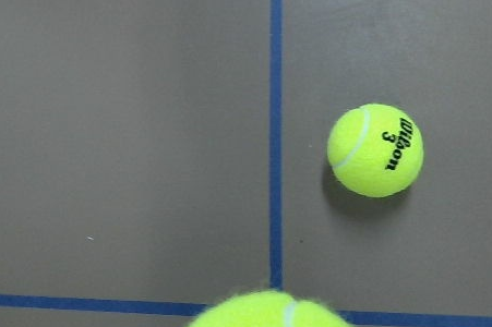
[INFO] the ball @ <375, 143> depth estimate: 35 cm.
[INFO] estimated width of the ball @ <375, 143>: 7 cm.
